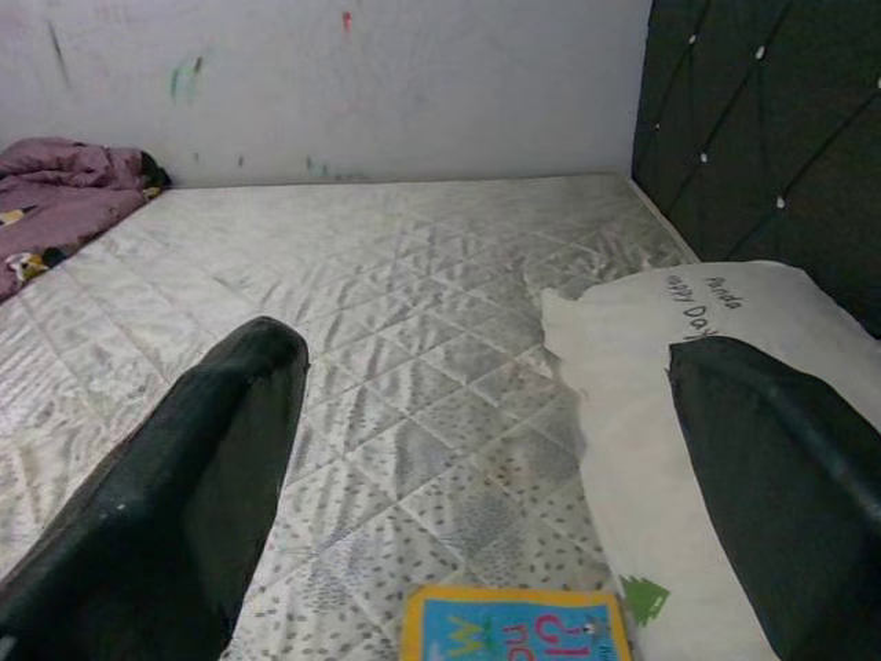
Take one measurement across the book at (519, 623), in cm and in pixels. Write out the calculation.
True size ≈ 19.0 cm
Opposite edges: (404, 623), (622, 623)
Apparent size = 622 - 404 = 218 px
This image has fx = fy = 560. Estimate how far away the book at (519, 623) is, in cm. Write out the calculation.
Depth = focal length × true size / apparent size = 560 × 19.0 / 218 = 48.8 cm
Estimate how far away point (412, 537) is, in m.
0.56
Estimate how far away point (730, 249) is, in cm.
92.5
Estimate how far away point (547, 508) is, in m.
0.59
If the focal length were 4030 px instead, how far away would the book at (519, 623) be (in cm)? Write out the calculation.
Depth = focal length × true size / apparent size = 4030 × 19.0 / 218 = 351.2 cm
